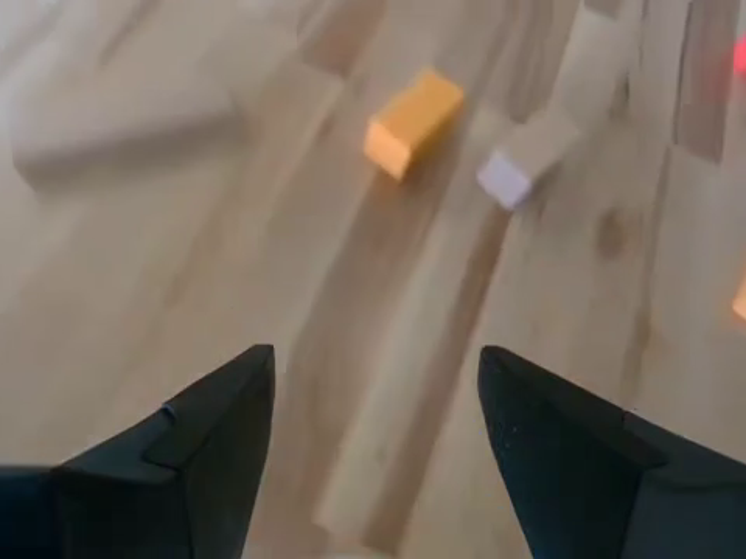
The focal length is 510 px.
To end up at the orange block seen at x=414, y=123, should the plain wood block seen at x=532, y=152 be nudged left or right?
left

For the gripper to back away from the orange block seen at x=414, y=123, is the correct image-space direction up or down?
down

